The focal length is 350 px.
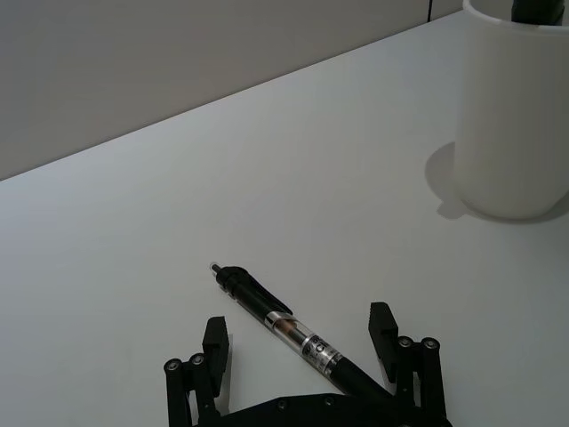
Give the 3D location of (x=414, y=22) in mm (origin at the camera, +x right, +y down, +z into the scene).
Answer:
(170, -245, 459)

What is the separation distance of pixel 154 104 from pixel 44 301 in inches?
8.64

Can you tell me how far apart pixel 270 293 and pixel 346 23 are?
0.35 meters

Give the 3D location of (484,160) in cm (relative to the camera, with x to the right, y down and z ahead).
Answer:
(11.8, -2.8, 20.8)

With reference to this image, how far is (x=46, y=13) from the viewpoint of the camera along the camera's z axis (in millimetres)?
285

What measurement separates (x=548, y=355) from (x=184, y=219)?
9.26 inches

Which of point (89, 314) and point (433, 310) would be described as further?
point (89, 314)

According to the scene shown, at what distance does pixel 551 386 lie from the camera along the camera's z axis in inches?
6.39

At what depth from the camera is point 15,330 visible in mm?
219

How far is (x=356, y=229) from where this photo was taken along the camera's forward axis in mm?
240

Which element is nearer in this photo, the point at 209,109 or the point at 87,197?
the point at 87,197

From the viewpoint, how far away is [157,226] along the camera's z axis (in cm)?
26.2

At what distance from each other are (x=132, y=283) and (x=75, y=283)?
0.04 m

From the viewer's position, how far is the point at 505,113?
180 millimetres

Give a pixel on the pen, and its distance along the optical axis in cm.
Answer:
(284, 324), 18.7 cm

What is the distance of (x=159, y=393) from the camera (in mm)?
189

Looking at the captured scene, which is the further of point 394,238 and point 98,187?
point 98,187

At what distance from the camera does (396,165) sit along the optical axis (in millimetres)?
277
